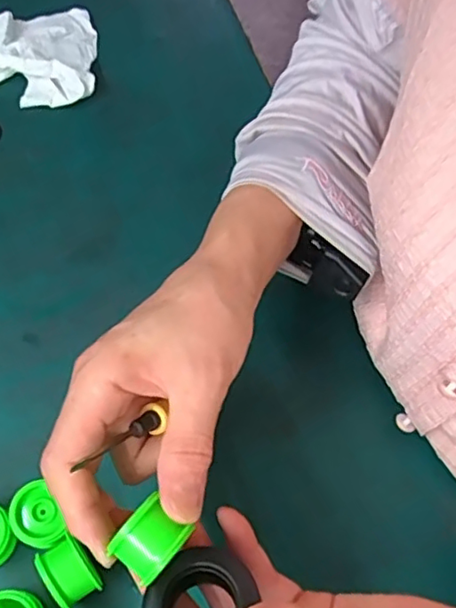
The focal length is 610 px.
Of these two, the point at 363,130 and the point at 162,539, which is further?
the point at 363,130

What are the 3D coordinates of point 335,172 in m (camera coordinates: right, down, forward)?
(0.060, -0.073, 0.344)

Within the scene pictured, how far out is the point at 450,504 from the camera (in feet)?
1.179

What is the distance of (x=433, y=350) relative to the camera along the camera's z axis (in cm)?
29.2

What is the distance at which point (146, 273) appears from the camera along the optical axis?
405 mm

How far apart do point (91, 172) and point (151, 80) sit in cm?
10.1

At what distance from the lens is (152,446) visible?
0.284 metres

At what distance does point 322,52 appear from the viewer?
0.373 meters

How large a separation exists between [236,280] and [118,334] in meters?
0.062

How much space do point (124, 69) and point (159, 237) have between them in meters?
0.161

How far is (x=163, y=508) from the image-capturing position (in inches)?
9.42

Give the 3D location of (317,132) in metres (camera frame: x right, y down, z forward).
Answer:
(0.051, -0.097, 0.352)

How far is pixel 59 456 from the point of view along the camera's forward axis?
0.805 feet

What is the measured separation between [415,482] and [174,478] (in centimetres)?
18.5

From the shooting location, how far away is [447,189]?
0.818 ft

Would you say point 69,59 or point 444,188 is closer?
point 444,188

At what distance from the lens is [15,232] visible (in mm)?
417

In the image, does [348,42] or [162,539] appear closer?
[162,539]

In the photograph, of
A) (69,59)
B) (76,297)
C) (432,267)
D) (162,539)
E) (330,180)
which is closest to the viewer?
(162,539)

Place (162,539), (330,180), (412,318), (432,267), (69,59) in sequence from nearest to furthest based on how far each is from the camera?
(162,539) < (432,267) < (412,318) < (330,180) < (69,59)

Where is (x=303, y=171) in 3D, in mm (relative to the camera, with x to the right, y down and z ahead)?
(40, -71, 331)

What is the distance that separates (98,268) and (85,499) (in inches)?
7.69

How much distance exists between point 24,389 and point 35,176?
0.538 feet
